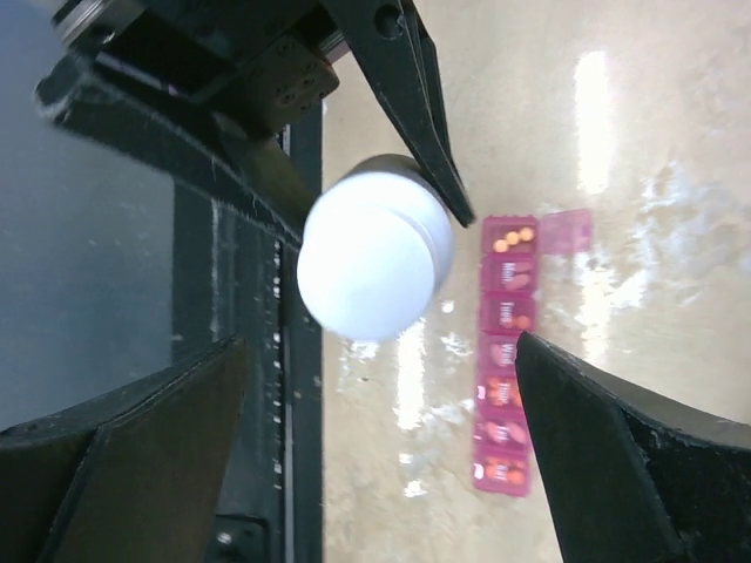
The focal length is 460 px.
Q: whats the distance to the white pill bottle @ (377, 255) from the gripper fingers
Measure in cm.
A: 3.7 cm in a straight line.
